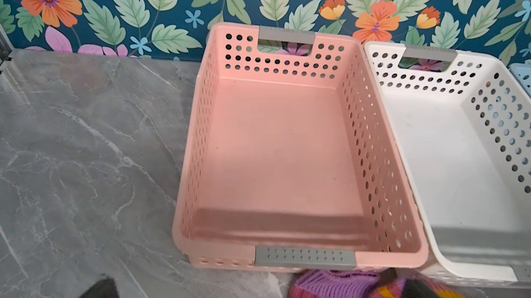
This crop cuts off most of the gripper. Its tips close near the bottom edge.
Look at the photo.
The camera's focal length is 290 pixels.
[INFO] left or right from the fingertips to the pink basket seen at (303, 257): Right.
